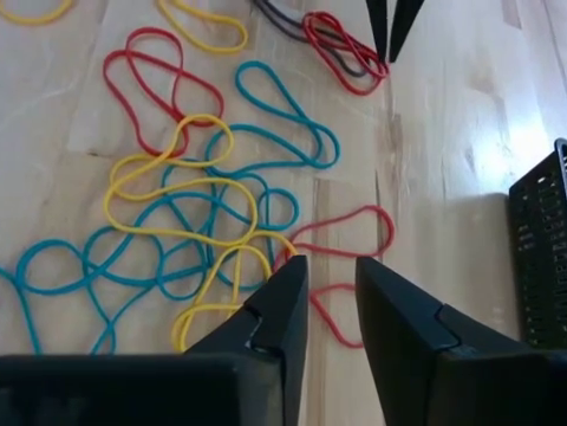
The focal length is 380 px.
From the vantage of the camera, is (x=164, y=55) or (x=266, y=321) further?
(x=164, y=55)

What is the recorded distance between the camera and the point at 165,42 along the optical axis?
22.8 centimetres

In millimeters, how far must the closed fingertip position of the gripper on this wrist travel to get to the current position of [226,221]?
108

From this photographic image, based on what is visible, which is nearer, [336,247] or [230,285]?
[230,285]

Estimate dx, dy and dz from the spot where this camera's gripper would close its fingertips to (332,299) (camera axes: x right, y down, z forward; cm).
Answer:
(1.1, 3.0, 10.3)

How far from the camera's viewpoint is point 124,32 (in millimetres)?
221

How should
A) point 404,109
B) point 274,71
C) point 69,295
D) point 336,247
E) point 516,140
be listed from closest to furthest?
point 69,295, point 336,247, point 274,71, point 404,109, point 516,140

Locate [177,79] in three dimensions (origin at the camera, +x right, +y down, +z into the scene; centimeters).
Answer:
(-6.0, -7.6, 22.2)

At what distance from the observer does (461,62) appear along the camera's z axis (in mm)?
316

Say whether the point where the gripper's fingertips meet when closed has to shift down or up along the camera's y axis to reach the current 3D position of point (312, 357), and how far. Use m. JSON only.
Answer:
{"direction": "down", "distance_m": 0.057}

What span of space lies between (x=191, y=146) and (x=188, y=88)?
0.121ft

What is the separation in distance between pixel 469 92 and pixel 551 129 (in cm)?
9.3

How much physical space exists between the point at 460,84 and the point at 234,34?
18.5 centimetres

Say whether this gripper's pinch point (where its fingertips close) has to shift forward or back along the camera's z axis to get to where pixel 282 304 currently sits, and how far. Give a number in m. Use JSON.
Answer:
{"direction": "back", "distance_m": 0.034}

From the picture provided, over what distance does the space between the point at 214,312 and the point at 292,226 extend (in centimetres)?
6.3

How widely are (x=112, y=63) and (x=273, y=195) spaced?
11.3 cm

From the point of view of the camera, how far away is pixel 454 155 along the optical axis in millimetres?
278

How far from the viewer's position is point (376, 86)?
0.27 meters

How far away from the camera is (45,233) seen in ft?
0.58

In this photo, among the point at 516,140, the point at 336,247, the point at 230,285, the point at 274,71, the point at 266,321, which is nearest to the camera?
the point at 266,321

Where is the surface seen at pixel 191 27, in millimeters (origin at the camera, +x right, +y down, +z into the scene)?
(-56, -113, 237)

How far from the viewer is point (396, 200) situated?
0.25 metres

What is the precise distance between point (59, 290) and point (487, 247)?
254 millimetres

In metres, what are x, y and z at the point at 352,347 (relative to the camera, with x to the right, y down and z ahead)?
(0.037, 0.072, 0.206)

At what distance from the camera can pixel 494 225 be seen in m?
0.27

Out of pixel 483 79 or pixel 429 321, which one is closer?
pixel 429 321

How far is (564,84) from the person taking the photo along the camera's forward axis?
360 millimetres
